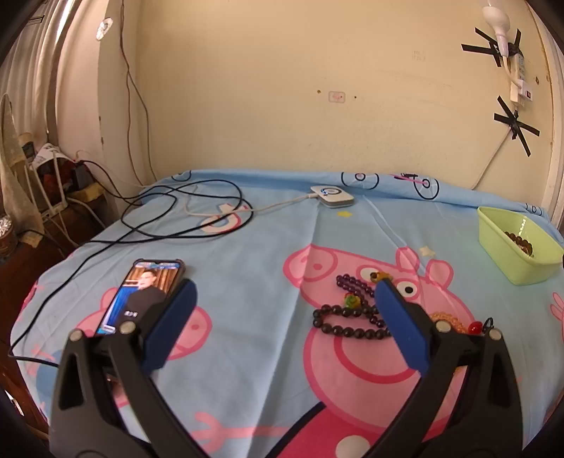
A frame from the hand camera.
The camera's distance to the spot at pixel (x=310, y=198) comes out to 16.4 inches.
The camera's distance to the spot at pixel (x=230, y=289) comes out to 8.3 inches.
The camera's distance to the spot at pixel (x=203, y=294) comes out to 8.0 inches.
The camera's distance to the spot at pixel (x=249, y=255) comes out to 10.4 inches.
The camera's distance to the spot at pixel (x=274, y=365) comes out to 5.4 inches.
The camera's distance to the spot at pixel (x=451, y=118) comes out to 13.2 inches.
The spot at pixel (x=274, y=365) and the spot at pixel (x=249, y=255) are 5.8 inches apart.
